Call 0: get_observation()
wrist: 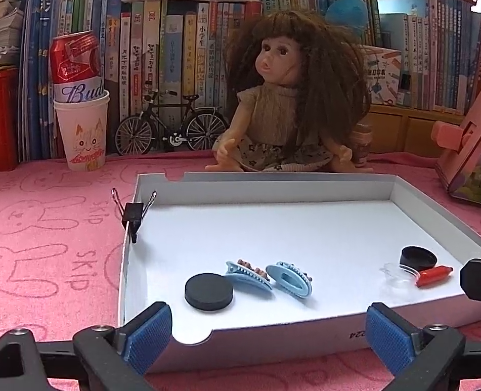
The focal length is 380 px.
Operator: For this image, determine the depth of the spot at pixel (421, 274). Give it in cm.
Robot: 27.9 centimeters
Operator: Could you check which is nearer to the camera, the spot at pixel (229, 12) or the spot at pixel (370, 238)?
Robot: the spot at pixel (370, 238)
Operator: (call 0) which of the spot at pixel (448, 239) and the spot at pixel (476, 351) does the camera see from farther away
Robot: the spot at pixel (448, 239)
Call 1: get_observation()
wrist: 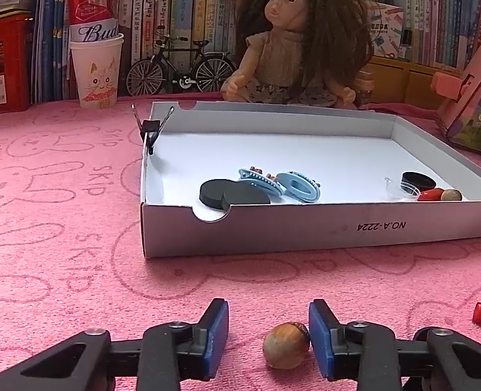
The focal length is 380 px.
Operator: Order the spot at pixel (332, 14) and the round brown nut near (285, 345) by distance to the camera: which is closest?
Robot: the round brown nut near (285, 345)
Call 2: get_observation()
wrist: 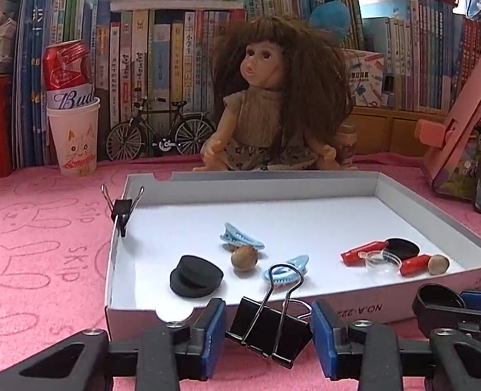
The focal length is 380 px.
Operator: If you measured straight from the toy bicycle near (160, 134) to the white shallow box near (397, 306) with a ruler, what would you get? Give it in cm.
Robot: 44.5 centimeters
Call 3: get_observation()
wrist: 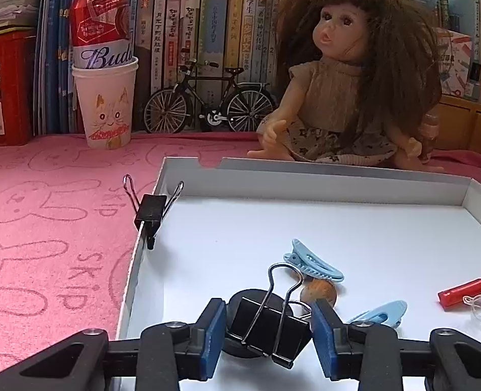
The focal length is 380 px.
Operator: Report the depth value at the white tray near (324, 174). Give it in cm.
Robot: 32.1 centimeters
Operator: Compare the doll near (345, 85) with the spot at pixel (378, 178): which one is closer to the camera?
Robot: the spot at pixel (378, 178)
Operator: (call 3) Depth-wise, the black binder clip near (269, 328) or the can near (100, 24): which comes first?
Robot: the black binder clip
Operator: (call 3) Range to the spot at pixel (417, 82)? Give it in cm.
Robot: 35.2 centimeters
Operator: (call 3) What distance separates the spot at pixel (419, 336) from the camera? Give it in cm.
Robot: 18.5 centimeters
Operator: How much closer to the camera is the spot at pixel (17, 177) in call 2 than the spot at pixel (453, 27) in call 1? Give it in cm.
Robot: 13.2 centimeters
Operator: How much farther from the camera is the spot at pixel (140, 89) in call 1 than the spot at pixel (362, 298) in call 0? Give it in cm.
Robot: 28.5 centimeters
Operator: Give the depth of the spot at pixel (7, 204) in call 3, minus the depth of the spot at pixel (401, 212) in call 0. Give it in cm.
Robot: -12.2 centimeters
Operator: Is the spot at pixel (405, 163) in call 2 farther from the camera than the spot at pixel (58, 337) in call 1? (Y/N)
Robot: Y
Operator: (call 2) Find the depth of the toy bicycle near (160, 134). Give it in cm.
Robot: 57.0 centimeters
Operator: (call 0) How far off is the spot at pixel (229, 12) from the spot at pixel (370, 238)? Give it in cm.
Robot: 39.2 centimeters
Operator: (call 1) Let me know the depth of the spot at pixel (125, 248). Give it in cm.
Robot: 22.0 centimeters
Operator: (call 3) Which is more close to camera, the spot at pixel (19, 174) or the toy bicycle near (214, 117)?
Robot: the spot at pixel (19, 174)
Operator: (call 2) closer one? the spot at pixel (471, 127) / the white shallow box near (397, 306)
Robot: the white shallow box near (397, 306)
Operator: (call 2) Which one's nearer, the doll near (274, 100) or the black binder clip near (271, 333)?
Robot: the black binder clip
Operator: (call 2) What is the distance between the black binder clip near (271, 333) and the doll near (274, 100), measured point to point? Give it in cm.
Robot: 39.8 centimeters
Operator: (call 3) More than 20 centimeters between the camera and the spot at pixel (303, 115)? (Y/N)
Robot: Y
